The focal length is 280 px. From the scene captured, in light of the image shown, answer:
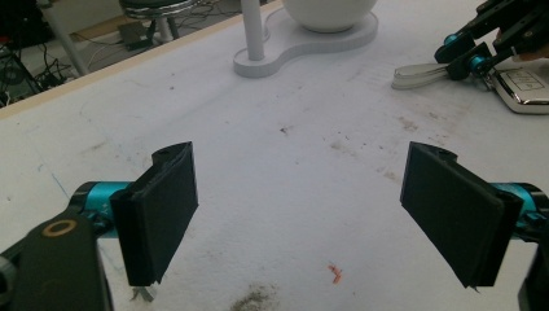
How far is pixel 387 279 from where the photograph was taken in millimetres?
165

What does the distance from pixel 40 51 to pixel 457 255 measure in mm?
2551

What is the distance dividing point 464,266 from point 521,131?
25.1 cm

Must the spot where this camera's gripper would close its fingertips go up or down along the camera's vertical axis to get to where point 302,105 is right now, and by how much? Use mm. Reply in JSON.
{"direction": "up", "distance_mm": 60}

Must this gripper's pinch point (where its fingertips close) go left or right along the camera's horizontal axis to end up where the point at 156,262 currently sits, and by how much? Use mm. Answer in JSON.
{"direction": "left", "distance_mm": 41}

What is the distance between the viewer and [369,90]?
0.312 m

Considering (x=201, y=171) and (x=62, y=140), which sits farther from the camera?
(x=62, y=140)

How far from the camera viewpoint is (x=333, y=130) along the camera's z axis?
265 millimetres

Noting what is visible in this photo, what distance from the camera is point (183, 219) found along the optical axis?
0.299ft

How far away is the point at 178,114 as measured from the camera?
11.63 inches

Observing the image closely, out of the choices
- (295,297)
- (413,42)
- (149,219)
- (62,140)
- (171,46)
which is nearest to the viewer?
(149,219)

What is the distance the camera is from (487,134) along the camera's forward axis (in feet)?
0.827

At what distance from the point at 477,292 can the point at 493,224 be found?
126mm

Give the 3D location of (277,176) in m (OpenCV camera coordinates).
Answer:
(0.002, 0.017, 0.227)

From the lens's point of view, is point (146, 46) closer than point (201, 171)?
No

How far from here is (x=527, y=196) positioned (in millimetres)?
75

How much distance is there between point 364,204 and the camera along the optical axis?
0.670ft

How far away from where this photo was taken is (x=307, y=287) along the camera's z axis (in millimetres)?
165

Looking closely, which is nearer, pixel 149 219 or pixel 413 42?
pixel 149 219

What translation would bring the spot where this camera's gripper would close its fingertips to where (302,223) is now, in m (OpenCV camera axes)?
(0.010, 0.040, 0.082)

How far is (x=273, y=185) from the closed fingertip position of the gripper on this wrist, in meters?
0.109

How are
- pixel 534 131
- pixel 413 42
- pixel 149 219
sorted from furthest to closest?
pixel 413 42
pixel 534 131
pixel 149 219

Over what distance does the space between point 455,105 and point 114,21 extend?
8.088ft

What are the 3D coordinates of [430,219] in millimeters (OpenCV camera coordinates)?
(50, 21, 90)

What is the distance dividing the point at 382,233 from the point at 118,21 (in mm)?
2521

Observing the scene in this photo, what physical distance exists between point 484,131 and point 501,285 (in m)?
0.148

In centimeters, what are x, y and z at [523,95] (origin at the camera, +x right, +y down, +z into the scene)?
(23.8, -5.8, 26.7)
